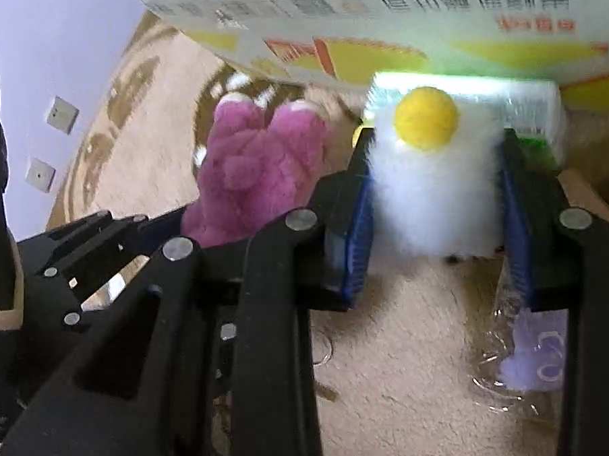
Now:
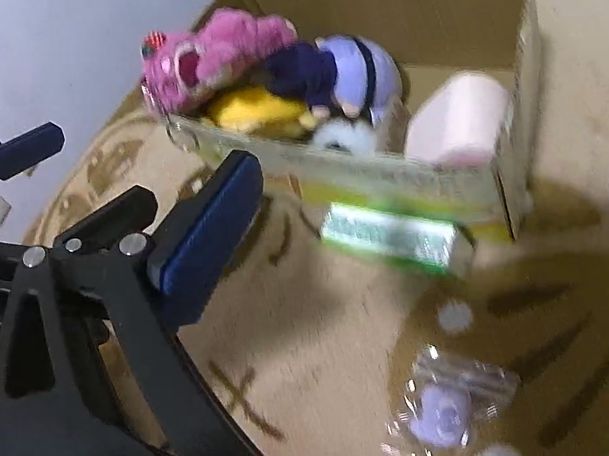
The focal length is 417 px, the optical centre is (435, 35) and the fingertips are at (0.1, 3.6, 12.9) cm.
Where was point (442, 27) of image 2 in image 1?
out of view
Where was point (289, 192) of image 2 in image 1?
[319, 71]
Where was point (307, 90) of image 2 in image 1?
out of view
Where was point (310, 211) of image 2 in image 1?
[348, 92]
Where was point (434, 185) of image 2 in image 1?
[530, 9]
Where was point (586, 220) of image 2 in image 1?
out of view
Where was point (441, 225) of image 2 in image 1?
[535, 84]
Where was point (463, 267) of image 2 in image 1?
[561, 146]
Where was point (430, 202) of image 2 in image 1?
[521, 45]
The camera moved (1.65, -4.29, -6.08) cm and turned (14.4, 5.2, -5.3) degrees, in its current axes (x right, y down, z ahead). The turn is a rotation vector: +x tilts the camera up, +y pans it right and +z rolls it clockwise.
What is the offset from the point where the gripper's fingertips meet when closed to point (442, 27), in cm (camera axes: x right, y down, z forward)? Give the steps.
Match in image 1: out of view, so can't triangulate
Depth by eye: about 30.9 cm
Right of the camera = (x - centre x) * depth / focal length = (442 - 435) * 30.9 / 417 = 0.5 cm
Down from the camera = (y - centre y) * depth / focal length = (27 - 35) * 30.9 / 417 = -0.6 cm
Offset = (right, down, depth) - fingertips = (0.5, -0.6, 30.9) - (0.1, 3.6, 12.9) = (0.4, -4.2, 18.0) cm
Would closing now pinch that exact spot? no
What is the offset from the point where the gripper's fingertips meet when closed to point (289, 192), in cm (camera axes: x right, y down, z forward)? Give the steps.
Match in image 1: (319, 71)
Lens distortion: too large to triangulate
Depth by eye: about 25.5 cm
Right of the camera: about -9.9 cm
Down from the camera: about 10.6 cm
Offset = (right, down, depth) - fingertips = (-9.9, 10.6, 25.5) - (0.1, 3.6, 12.9) = (-10.0, 7.0, 12.6) cm
Would closing now pinch that exact spot? no
